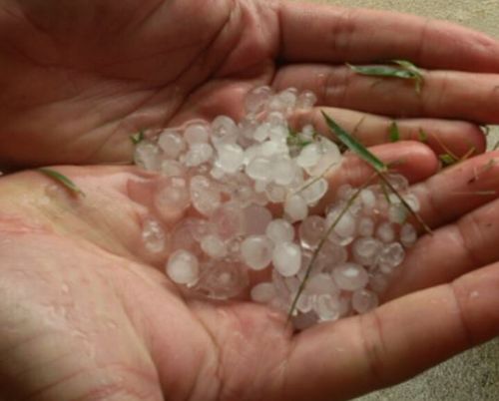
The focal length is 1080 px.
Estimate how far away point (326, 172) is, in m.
0.317
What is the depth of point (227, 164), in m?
0.324
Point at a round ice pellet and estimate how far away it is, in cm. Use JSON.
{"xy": [183, 267], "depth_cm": 30.4}
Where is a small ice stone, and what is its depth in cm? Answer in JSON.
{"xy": [205, 195], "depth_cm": 31.9}
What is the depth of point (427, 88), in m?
0.333
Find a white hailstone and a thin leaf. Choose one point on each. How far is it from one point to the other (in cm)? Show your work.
White hailstone: at (223, 278), depth ≈ 30.7 cm
Thin leaf: at (354, 145), depth ≈ 32.1 cm
Difference across the image ≈ 5.5 cm
Depth difference = 32.1 - 30.7 = 1.4 cm
Straight-line distance = √(difference across the image² + depth difference²) = √(5.5² + 1.4²) = 5.7 cm
